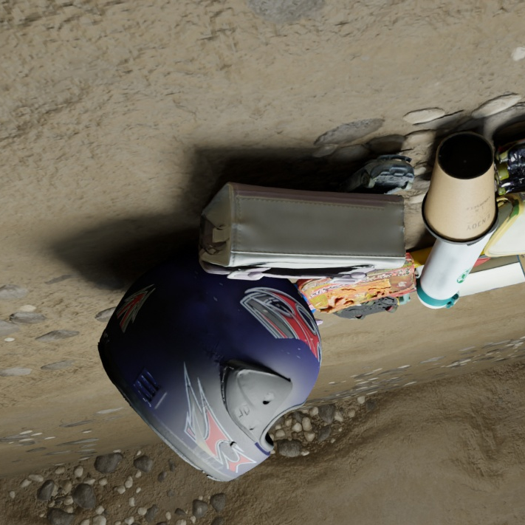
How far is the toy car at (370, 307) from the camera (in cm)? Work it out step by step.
Edge pixels: (335, 314), (398, 301)
Actual size across the view ≈ 12.1 cm
Size in the image = √((398 − 335)² + (314 − 301)²) = 64 px
Focal length ≈ 680 px
Distance = focal length × actual size ÷ size in the image = 680 × 12.1 ÷ 64 = 128.6 cm
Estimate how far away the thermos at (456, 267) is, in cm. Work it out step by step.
Edge pixels: (486, 232), (443, 307)
Actual size across the view ≈ 12.7 cm
Size in the image = √((486 − 443)² + (307 − 232)²) = 86 px
Distance = focal length × actual size ÷ size in the image = 680 × 12.7 ÷ 86 = 100.4 cm
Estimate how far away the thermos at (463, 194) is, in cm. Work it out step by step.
Edge pixels: (460, 132), (460, 242)
Actual size across the view ≈ 12.7 cm
Size in the image = 242 − 132 = 110 px
Distance = focal length × actual size ÷ size in the image = 680 × 12.7 ÷ 110 = 78.5 cm
